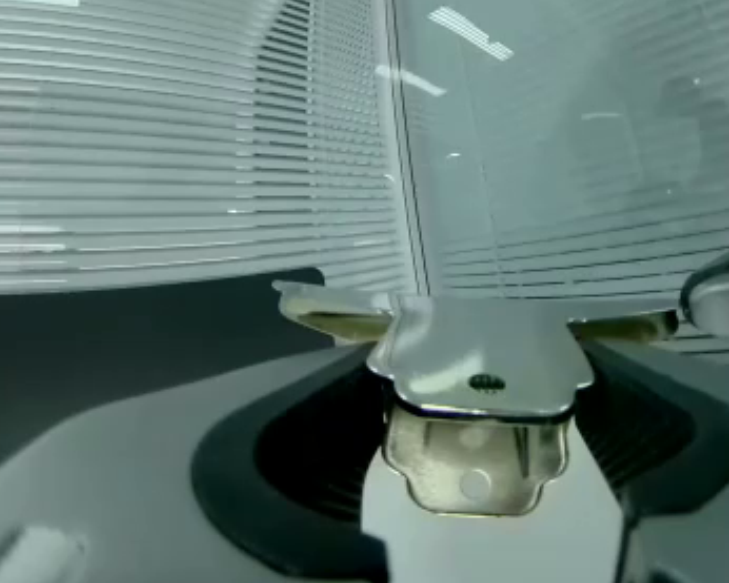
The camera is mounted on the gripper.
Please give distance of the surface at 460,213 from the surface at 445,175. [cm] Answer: Best guess: 7.6cm.
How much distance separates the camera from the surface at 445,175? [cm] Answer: The surface at 445,175 sits about 53.3cm away.
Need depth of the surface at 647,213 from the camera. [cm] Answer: Maybe 27.3cm.
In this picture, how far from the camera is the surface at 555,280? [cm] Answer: The camera is 41.5cm from the surface at 555,280.
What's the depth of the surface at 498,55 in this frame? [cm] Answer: It's roughly 37.6cm from the lens.
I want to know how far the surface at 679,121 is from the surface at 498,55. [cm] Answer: It's about 30.3cm.
